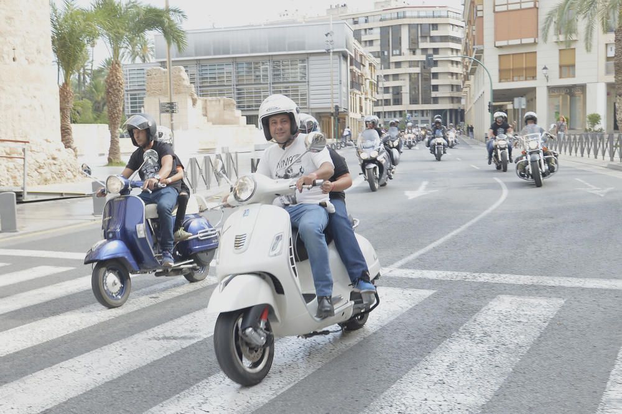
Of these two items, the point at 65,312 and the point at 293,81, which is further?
the point at 293,81

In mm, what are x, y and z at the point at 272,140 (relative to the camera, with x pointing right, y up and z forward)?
(-256, 444, 4793)

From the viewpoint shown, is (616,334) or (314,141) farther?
(616,334)

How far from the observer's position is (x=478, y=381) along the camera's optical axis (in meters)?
3.94

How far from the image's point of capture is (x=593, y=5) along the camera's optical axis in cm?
2798

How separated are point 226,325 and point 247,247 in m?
0.45

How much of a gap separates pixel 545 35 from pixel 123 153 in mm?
25175

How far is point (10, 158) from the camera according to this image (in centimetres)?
1811

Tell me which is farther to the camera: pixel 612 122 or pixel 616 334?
pixel 612 122

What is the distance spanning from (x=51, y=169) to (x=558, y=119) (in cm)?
4369

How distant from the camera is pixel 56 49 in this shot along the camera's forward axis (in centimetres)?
2589

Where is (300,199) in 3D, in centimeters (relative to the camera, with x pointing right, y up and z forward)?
(-6, 5, 451)

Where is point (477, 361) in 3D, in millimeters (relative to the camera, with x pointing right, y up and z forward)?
(1004, -932, 4312)

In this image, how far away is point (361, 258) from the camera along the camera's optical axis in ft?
15.2

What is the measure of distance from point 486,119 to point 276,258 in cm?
5938

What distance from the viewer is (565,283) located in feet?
21.3

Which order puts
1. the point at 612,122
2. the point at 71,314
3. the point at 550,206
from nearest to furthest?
the point at 71,314
the point at 550,206
the point at 612,122

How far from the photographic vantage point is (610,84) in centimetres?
5566

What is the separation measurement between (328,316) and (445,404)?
0.93m

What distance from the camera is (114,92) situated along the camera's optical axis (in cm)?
3122

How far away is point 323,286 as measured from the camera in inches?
166

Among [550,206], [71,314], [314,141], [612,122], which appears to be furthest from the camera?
[612,122]

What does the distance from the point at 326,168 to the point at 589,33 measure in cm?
3405
